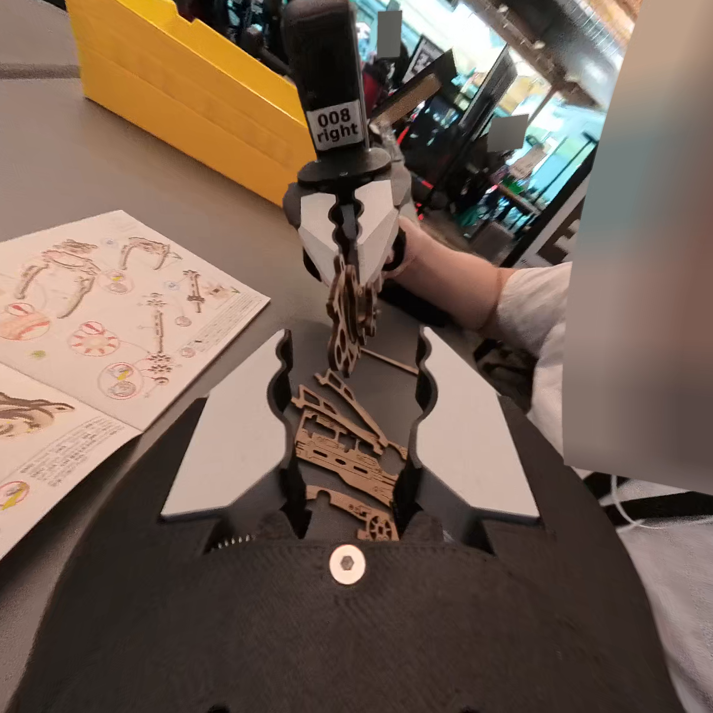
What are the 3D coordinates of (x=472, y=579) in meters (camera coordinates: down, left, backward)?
(0.036, -0.019, -0.048)

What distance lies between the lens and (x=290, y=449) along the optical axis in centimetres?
7.5

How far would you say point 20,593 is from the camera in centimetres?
10.7

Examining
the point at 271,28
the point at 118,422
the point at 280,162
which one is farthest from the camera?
the point at 271,28

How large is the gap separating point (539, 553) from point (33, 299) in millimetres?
258

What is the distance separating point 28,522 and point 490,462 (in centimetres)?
15.8

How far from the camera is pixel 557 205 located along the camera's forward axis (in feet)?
2.145

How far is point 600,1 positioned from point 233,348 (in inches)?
275.97

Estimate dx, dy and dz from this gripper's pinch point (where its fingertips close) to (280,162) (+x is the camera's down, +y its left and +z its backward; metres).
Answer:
(-0.223, 0.092, -0.214)

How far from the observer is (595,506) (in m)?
0.062

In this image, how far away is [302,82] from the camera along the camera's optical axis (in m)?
0.199

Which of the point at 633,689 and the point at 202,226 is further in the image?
the point at 202,226

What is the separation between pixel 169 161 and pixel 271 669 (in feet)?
1.488

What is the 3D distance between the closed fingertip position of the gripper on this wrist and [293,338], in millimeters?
121

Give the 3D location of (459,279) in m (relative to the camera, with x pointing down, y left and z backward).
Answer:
(-0.099, -0.133, -0.385)

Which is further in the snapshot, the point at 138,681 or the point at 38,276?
the point at 38,276

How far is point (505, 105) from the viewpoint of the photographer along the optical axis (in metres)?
4.890

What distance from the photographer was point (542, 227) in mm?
682

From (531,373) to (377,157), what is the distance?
208.2 centimetres

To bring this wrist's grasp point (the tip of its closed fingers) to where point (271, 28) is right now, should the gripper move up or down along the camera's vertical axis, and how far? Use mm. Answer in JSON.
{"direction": "up", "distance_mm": 861}

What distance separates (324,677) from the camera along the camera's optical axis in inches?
1.55

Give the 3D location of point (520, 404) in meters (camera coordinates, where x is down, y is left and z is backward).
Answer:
(0.288, -0.984, -1.791)

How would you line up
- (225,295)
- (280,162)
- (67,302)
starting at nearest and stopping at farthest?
1. (67,302)
2. (225,295)
3. (280,162)

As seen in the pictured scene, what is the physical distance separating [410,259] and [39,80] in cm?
44.2

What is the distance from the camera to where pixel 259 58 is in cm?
79.9

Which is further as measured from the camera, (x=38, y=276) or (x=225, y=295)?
(x=225, y=295)

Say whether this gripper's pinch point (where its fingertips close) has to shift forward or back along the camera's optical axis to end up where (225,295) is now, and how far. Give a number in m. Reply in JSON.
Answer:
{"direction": "forward", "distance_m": 0.098}
